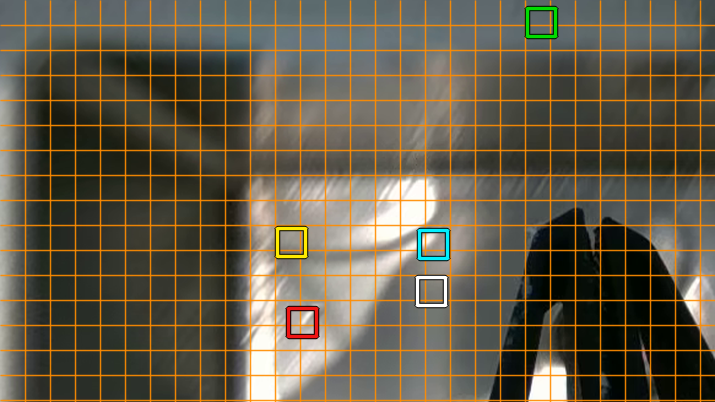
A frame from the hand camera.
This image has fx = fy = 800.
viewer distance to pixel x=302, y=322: 50 cm
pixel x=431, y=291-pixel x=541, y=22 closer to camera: pixel x=541, y=22
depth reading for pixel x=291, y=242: 51 cm
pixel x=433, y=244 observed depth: 50 cm
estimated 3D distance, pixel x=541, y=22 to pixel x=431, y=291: 23 cm
